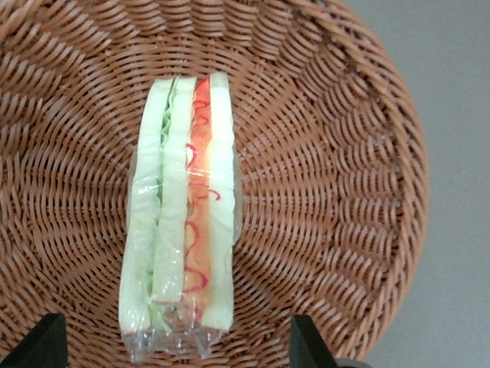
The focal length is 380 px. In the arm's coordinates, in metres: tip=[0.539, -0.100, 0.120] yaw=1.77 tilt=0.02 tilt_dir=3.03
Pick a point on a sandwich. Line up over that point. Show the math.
Sandwich: pixel (182, 203)
Where the gripper would land: (181, 320)
Error right in the picture ~ 0.001 m
Error up in the picture ~ 0.049 m
Picture right, in the arm's axes = (cos(yaw), sin(yaw)) = (cos(1.77), sin(1.77)) = (-0.198, 0.980)
Picture up, in the arm's axes = (-sin(yaw), cos(yaw)) = (-0.980, -0.198)
Move = error right * picture right + error up * picture up = 0.001 * (-0.198, 0.980) + 0.049 * (-0.980, -0.198) = (-0.048, -0.009) m
Goal = tip + move = (0.539, -0.100) + (-0.048, -0.009) = (0.491, -0.109) m
Distance to move = sqrt((-0.048)**2 + (-0.009)**2) = 0.049 m
Lined up already (within 0.02 m)? 0.049 >= 0.02, so no
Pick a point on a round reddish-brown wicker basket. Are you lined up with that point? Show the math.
Round reddish-brown wicker basket: pixel (339, 154)
Where the gripper would land: (181, 320)
Error right in the picture ~ 0.101 m
Error up in the picture ~ 0.066 m
Picture right, in the arm's axes = (cos(yaw), sin(yaw)) = (cos(1.77), sin(1.77)) = (-0.198, 0.980)
Picture up, in the arm's axes = (-sin(yaw), cos(yaw)) = (-0.980, -0.198)
Move = error right * picture right + error up * picture up = 0.101 * (-0.198, 0.980) + 0.066 * (-0.980, -0.198) = (-0.085, 0.086) m
Goal = tip + move = (0.539, -0.100) + (-0.085, 0.086) = (0.454, -0.014) m
Distance to move = sqrt((-0.085)**2 + 0.086**2) = 0.121 m
Lined up (within 0.02 m)? 0.121 >= 0.02, so no
